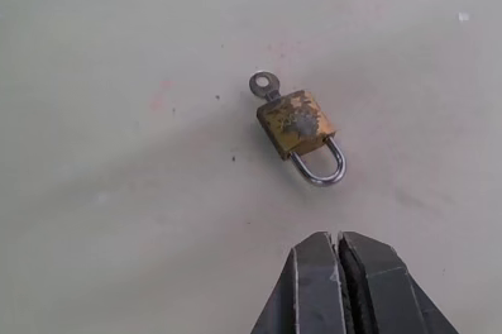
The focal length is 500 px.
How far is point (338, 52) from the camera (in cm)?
21.4
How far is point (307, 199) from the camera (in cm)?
18.6
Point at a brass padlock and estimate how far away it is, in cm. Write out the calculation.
Pixel: (296, 127)
Endpoints: (273, 143), (321, 111)
Apparent size = √((321 - 273)² + (143 - 111)²) = 58 px
True size ≈ 2.3 cm
Depth = focal length · true size / apparent size = 500 · 2.3 / 58 = 19.8 cm
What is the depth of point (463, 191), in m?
0.199
